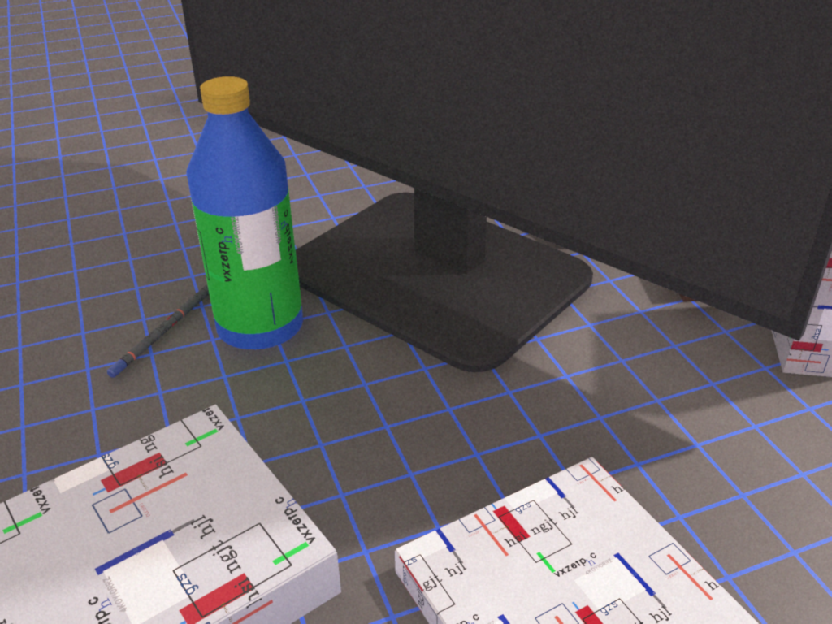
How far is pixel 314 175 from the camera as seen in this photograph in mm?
861

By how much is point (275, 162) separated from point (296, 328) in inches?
5.43

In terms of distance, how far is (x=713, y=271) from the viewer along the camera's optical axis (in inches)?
21.19

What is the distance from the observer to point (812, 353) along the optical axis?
602 millimetres

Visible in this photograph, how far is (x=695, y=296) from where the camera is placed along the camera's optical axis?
55.6 centimetres

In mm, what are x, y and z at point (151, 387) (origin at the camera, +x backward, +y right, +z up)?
(-611, -188, -53)

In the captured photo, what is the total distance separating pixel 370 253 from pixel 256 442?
220 mm

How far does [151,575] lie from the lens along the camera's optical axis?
0.443 m

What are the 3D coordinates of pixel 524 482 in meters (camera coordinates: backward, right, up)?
(-0.537, 0.068, -0.106)

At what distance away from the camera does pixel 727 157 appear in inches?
19.52

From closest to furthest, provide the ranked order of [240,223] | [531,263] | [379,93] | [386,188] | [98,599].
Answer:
1. [98,599]
2. [240,223]
3. [379,93]
4. [531,263]
5. [386,188]

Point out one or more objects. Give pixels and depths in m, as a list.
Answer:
- pen (158, 332): 0.651 m

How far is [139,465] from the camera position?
503 mm

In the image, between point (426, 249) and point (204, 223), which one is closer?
point (204, 223)

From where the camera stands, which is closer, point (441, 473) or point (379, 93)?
point (441, 473)

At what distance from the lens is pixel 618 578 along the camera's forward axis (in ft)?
1.500

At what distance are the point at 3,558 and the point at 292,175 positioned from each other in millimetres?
495

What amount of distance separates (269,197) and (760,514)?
36.8cm
